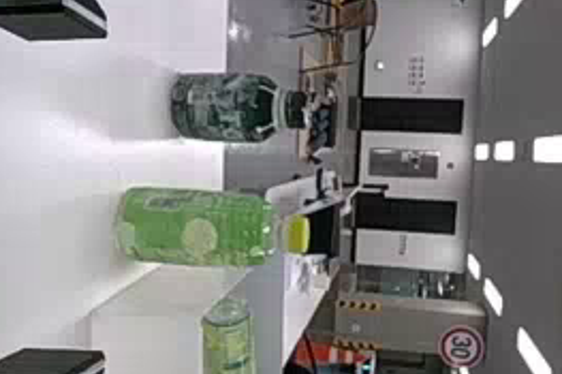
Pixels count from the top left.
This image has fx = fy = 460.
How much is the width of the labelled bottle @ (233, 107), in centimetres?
6.3 cm
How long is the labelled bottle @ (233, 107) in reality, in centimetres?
12.7 cm
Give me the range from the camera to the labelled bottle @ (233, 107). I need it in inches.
16.9 in
